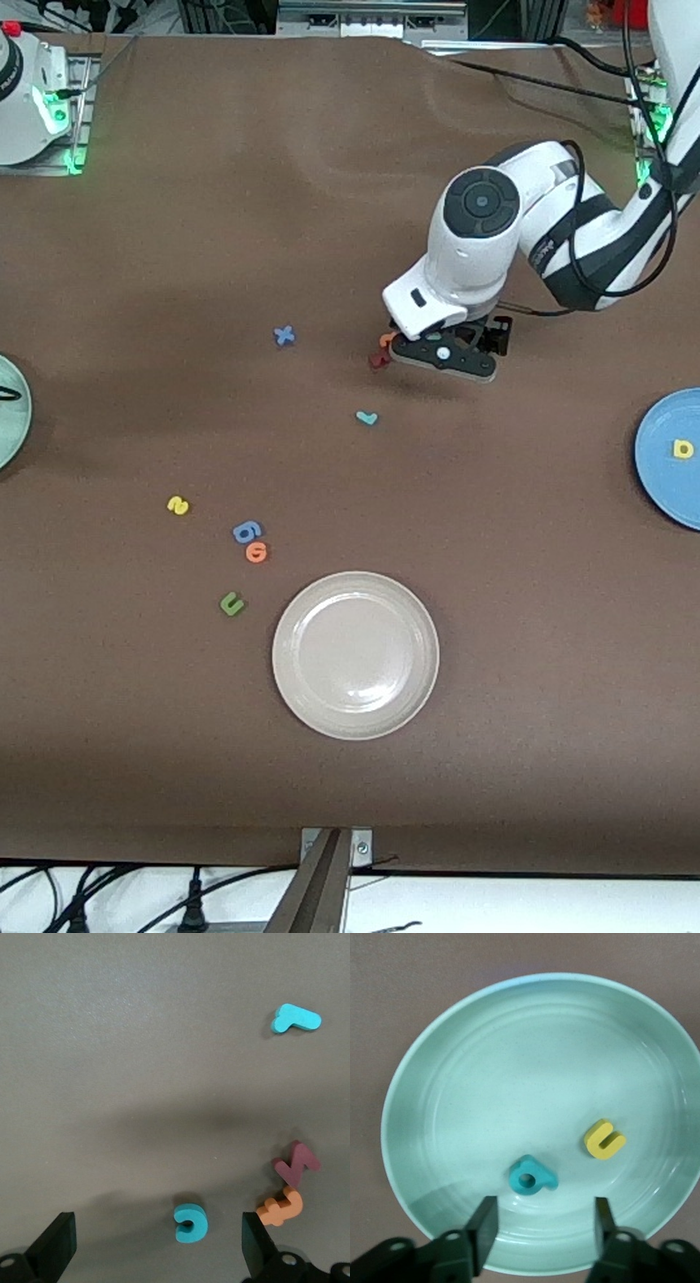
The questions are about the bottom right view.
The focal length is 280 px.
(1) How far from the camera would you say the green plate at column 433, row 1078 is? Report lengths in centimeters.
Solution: 15.8 centimetres.
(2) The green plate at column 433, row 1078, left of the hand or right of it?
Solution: Left.
